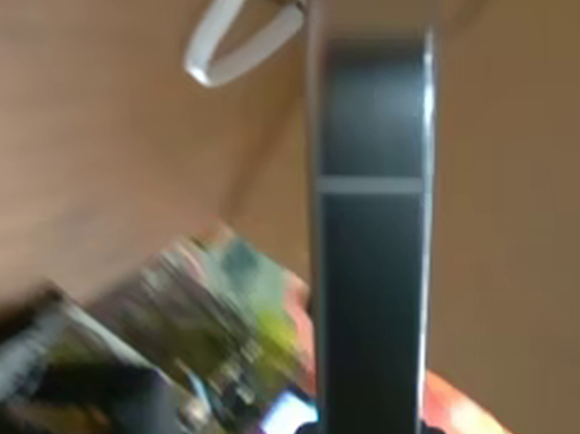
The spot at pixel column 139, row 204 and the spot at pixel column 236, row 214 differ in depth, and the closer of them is the spot at pixel column 139, row 204.
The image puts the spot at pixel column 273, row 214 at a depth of 1022 mm.
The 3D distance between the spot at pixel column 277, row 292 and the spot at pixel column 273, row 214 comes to 1614 mm.
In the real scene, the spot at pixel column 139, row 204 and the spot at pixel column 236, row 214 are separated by 324 mm, point to point.
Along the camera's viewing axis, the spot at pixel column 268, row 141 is 961 mm out.
